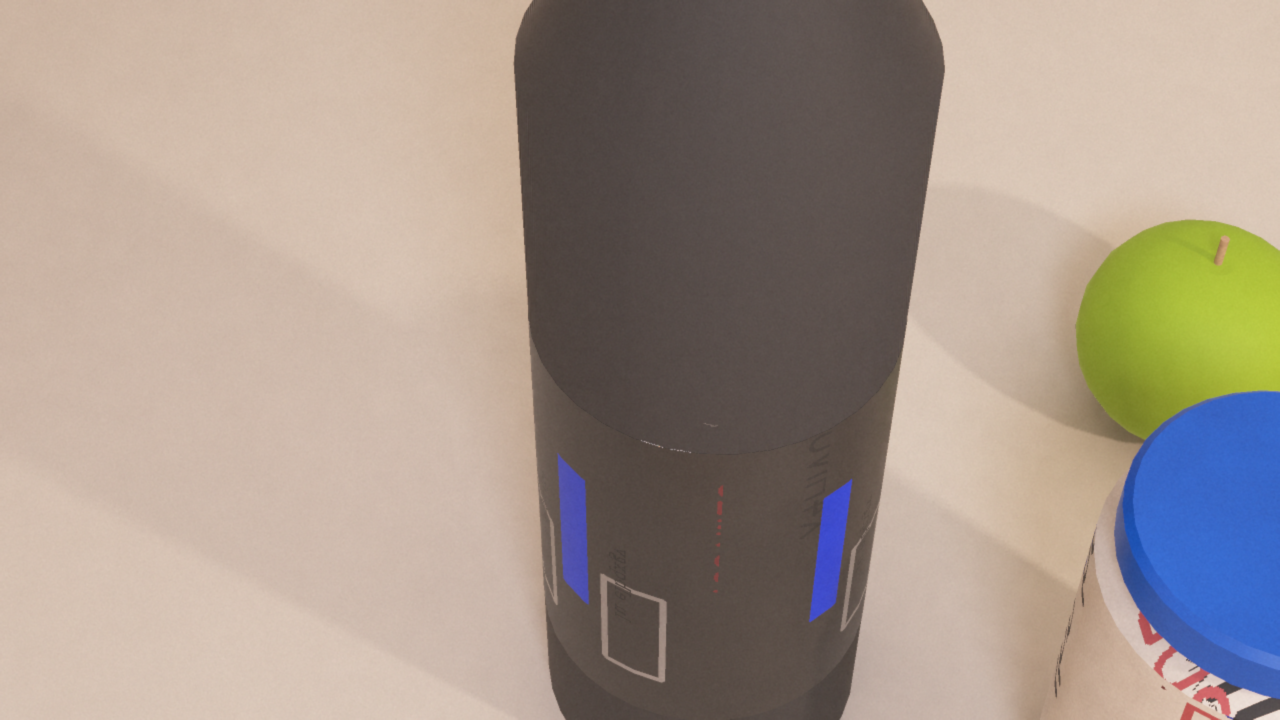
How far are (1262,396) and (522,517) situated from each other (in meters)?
0.24

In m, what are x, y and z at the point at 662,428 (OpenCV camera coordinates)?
(0.005, 0.015, 0.460)

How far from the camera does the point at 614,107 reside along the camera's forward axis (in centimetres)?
40.4

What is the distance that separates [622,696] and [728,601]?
0.199 ft

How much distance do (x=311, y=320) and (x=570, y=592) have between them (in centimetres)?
19.3

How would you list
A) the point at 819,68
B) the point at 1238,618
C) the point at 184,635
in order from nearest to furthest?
the point at 819,68 → the point at 1238,618 → the point at 184,635

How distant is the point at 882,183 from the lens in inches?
16.34

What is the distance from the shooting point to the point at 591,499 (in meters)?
0.50

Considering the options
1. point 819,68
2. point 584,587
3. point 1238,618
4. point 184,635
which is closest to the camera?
point 819,68

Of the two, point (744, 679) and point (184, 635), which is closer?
point (744, 679)

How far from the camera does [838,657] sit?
561mm

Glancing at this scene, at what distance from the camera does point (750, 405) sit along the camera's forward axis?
0.45 metres

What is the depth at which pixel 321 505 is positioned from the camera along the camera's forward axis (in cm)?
64.5

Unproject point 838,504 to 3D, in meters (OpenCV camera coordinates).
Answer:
(0.047, 0.034, 0.496)

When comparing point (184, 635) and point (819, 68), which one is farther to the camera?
point (184, 635)

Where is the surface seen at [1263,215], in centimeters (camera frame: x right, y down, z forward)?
(21.3, -4.9, 72.4)

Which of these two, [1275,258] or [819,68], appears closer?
[819,68]

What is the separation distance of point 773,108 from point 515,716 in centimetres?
25.7

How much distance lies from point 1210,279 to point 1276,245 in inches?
4.34

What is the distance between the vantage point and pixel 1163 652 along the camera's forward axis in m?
0.47

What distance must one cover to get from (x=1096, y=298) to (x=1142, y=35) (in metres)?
0.18

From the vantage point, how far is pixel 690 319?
430mm

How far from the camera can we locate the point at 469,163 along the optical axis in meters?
0.74
